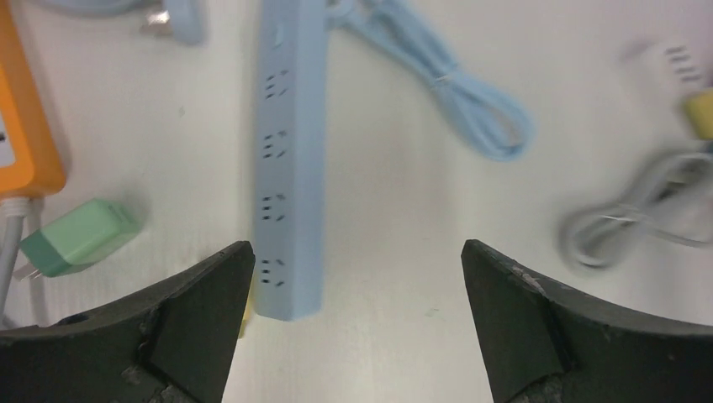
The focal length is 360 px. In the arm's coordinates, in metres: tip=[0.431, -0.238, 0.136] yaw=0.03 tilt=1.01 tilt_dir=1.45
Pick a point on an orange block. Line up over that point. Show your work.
Orange block: pixel (25, 117)
Spot straight below the gripper: (325, 245)
Gap right in the image ~ -0.179 m
Gap up in the image ~ 0.075 m
Image right, in the arm's axes = (cos(yaw), sin(yaw)) = (cos(0.03), sin(0.03)) = (1.000, 0.030)
Image up, in the arm's axes = (-sin(yaw), cos(yaw)) = (-0.030, 1.000)
Move = gap right * image right + gap up * image up = -0.179 * (1.000, 0.030) + 0.075 * (-0.030, 1.000) = (-0.181, 0.070) m
Goal = tip + move = (0.431, -0.238) + (-0.181, 0.070) = (0.250, -0.168) m
Length of the move = sqrt((-0.181)**2 + 0.070**2) = 0.194 m
Lined up before moving (within 0.02 m)? 0.194 >= 0.02, so no
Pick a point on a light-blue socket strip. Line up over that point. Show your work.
Light-blue socket strip: pixel (288, 159)
Spot straight below the gripper: (325, 245)
Gap right in the image ~ -0.025 m
Gap up in the image ~ 0.055 m
Image right, in the arm's axes = (cos(yaw), sin(yaw)) = (cos(0.03), sin(0.03)) = (1.000, 0.030)
Image up, in the arm's axes = (-sin(yaw), cos(yaw)) = (-0.030, 1.000)
Move = gap right * image right + gap up * image up = -0.025 * (1.000, 0.030) + 0.055 * (-0.030, 1.000) = (-0.027, 0.054) m
Goal = tip + move = (0.431, -0.238) + (-0.027, 0.054) = (0.404, -0.184) m
Length of the move = sqrt((-0.027)**2 + 0.054**2) = 0.060 m
Lined up before moving (within 0.02 m)? 0.060 >= 0.02, so no
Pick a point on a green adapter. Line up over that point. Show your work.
Green adapter: pixel (80, 237)
Spot straight below the gripper: (325, 245)
Gap right in the image ~ -0.141 m
Gap up in the image ~ 0.005 m
Image right, in the arm's axes = (cos(yaw), sin(yaw)) = (cos(0.03), sin(0.03)) = (1.000, 0.030)
Image up, in the arm's axes = (-sin(yaw), cos(yaw)) = (-0.030, 1.000)
Move = gap right * image right + gap up * image up = -0.141 * (1.000, 0.030) + 0.005 * (-0.030, 1.000) = (-0.141, 0.001) m
Goal = tip + move = (0.431, -0.238) + (-0.141, 0.001) = (0.290, -0.237) m
Length of the move = sqrt((-0.141)**2 + 0.001**2) = 0.141 m
Lined up before moving (within 0.02 m)? 0.141 >= 0.02, so no
